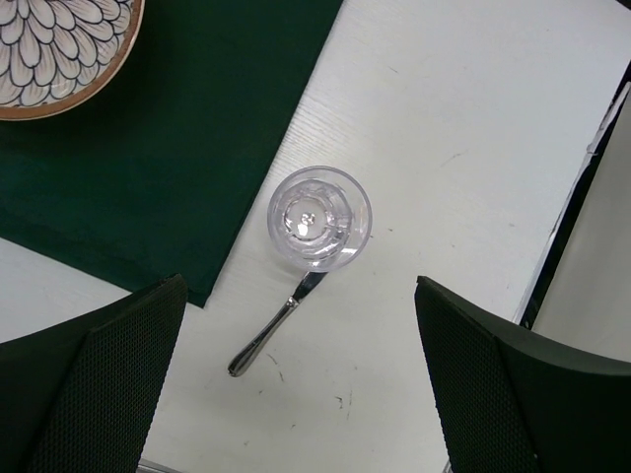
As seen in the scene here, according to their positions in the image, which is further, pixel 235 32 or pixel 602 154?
pixel 602 154

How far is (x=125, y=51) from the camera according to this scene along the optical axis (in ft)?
0.927

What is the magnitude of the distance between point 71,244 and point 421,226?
1.112ft

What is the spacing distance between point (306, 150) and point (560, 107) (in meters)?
0.292

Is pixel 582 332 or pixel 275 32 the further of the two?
pixel 582 332

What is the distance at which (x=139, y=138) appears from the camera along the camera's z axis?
35.5cm

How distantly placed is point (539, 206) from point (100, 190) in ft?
1.498

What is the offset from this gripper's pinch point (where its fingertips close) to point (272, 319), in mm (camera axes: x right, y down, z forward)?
(-37, 62, 242)

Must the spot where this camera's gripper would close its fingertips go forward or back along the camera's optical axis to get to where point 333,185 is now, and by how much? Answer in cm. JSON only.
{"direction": "forward", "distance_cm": 22.9}

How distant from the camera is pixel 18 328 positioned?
35.4 cm

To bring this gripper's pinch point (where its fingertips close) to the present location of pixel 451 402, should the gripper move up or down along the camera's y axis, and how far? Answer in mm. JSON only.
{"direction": "down", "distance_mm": 30}

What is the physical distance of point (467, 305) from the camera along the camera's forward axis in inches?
4.46

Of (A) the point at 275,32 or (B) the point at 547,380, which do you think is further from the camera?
(A) the point at 275,32

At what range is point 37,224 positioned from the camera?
13.47 inches

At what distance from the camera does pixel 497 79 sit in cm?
41.2

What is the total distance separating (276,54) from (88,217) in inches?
9.15

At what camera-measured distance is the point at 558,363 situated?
0.069m

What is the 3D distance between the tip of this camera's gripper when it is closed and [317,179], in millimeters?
246

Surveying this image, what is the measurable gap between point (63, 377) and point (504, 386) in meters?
0.091

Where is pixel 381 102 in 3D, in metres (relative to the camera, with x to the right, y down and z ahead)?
(0.067, -0.143, 0.393)

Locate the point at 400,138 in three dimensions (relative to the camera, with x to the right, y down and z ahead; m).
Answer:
(0.088, -0.108, 0.399)

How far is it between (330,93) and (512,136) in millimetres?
206

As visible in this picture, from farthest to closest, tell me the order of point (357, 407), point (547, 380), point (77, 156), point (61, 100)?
point (357, 407) > point (77, 156) > point (61, 100) > point (547, 380)

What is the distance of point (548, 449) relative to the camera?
0.222ft

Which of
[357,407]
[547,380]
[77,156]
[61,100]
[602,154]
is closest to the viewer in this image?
[547,380]

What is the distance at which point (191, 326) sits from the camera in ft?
1.245

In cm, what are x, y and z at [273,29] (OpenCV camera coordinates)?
(-4.1, -20.5, 36.8)
